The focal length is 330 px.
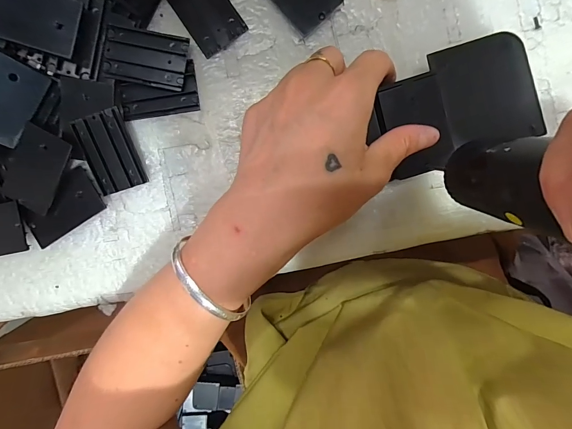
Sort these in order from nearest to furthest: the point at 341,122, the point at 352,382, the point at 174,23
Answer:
the point at 341,122 → the point at 352,382 → the point at 174,23

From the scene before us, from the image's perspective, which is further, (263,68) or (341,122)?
(263,68)

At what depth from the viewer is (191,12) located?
8.50 inches

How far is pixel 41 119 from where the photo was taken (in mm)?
209

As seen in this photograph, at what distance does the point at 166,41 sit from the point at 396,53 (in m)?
0.159

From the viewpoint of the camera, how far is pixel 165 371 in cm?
18.5

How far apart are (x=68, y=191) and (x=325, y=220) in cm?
19.0

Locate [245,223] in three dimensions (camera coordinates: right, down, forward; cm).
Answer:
(-1.9, 0.4, 15.4)

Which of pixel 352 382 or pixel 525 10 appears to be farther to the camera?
pixel 525 10

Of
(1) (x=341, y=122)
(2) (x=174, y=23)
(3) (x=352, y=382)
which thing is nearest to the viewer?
(1) (x=341, y=122)

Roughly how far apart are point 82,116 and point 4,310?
0.538ft

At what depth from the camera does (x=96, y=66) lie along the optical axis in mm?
209

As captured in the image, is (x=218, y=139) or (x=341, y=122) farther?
(x=218, y=139)

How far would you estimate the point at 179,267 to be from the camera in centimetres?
16.9

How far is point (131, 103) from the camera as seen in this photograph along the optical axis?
22.1cm

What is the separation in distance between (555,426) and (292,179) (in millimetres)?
153

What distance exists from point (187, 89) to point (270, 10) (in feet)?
0.264

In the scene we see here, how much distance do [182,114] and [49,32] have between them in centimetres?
9.1

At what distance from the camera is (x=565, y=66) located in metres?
0.231

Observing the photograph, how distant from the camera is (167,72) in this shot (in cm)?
21.2

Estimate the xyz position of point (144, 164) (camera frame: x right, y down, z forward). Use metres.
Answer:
(-0.103, -0.036, 0.229)

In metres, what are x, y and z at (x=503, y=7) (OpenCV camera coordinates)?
(0.149, -0.143, 0.226)

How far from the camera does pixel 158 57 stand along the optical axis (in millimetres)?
211
